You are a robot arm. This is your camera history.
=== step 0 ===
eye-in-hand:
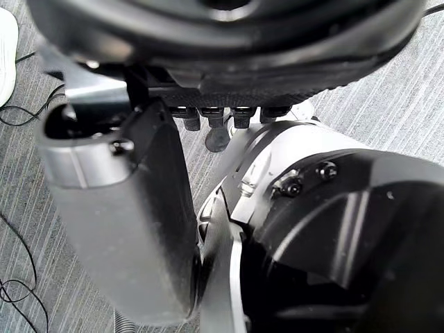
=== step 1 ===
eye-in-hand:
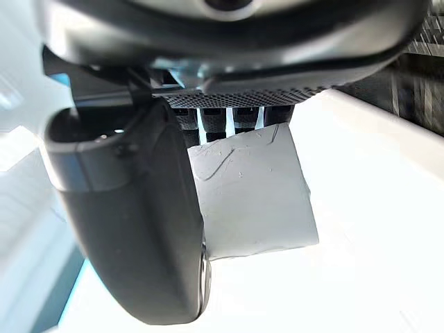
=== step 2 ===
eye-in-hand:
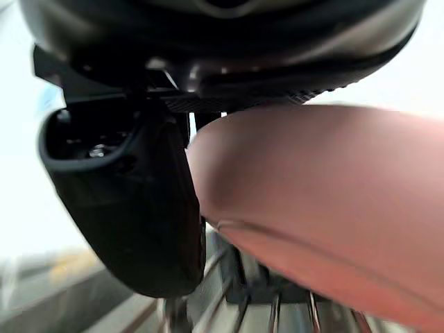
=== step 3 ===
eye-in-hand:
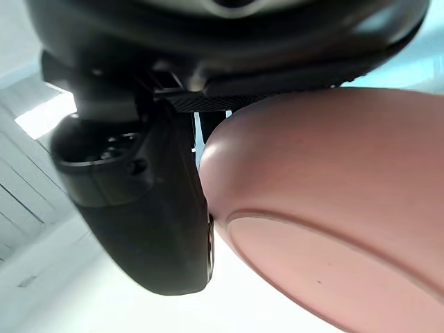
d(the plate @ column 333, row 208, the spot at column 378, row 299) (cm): 5.8
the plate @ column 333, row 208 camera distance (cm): 6.4
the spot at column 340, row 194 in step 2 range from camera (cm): 6.6
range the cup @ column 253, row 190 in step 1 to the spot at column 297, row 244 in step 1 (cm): 3.1
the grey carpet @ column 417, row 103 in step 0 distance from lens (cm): 56.3
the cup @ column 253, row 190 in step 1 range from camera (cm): 10.3
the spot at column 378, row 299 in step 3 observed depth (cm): 8.8
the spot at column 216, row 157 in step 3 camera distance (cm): 9.0
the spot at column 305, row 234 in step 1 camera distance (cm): 9.6
